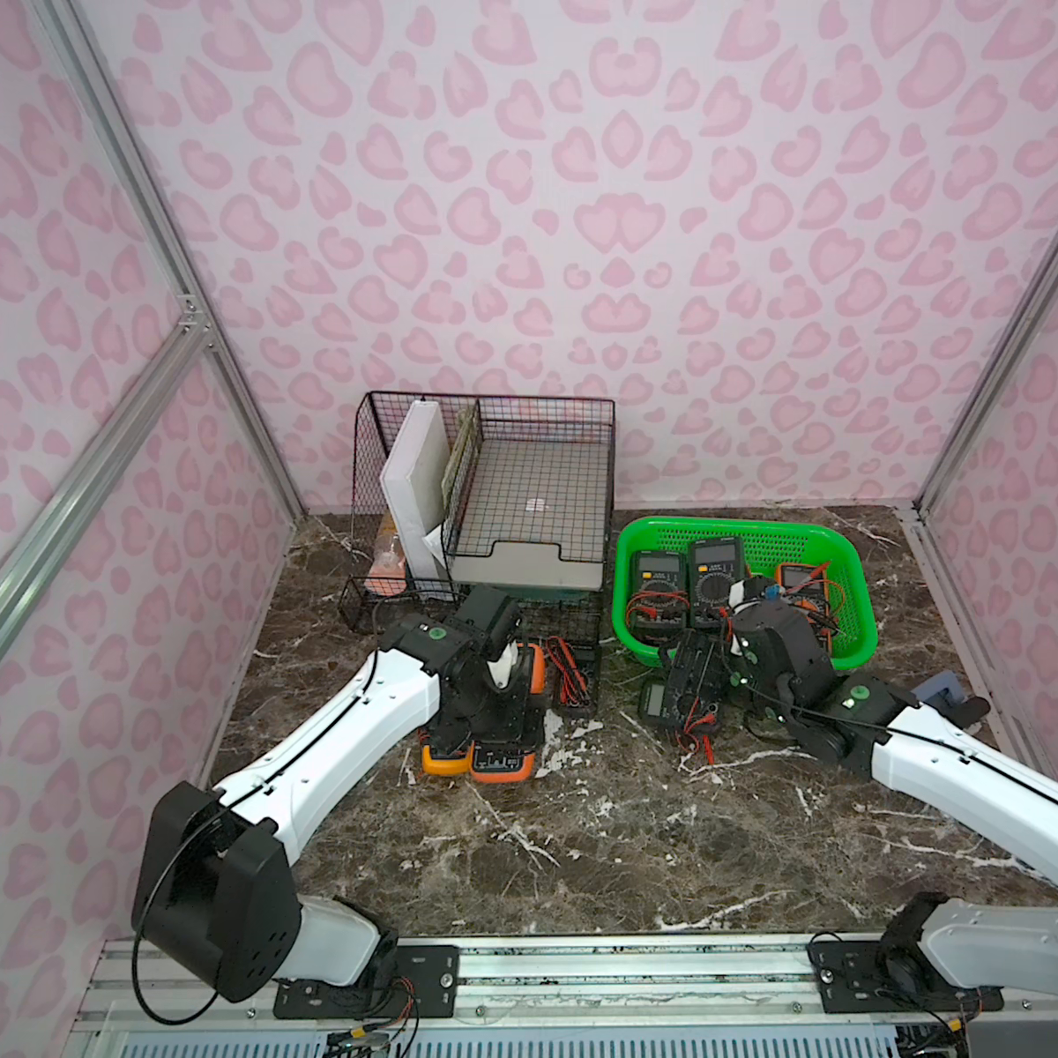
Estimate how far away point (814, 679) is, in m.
0.607
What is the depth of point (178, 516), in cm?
94.3
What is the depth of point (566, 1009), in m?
0.737
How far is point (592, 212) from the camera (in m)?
0.879
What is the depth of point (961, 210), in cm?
87.1
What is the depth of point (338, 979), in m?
0.608
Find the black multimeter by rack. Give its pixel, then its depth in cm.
(573, 678), 95.3 cm
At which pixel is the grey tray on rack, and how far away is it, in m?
(528, 517), 1.053 m
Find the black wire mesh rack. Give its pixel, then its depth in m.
(500, 509), 1.073 m
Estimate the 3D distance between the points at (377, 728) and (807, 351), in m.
0.864
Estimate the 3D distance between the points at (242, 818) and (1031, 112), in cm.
110.1
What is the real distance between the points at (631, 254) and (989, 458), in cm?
68.9
